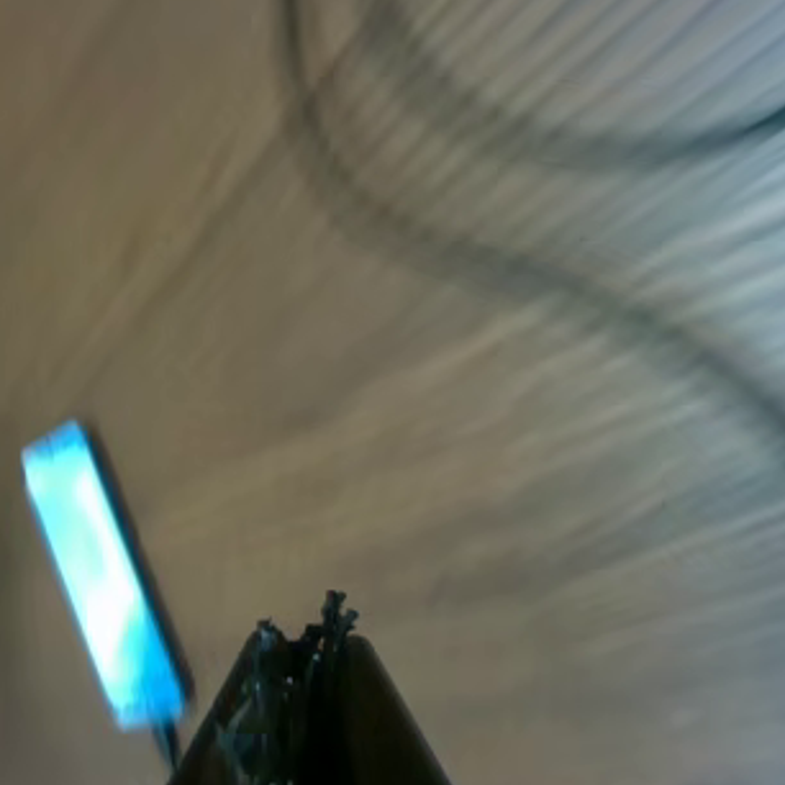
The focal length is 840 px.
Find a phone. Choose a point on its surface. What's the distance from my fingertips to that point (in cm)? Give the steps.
Where the fingertips would meet: pixel (324, 676), depth ≈ 9.5 cm
Phone: pixel (142, 673), depth ≈ 44.5 cm
Ahead = object depth - fingertip depth = 44.5 - 9.5 = 35.0 cm
Right of the fingertips ≈ -9.8 cm
Down from the fingertips ≈ 12.8 cm
Straight-line distance = sqrt(ahead^2 + right^2 + down^2) = sqrt(35.0^2 + (-9.8)^2 + 12.8^2) = 38.5 cm
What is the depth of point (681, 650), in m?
0.265
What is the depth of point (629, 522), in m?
0.269
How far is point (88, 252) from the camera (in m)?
0.424
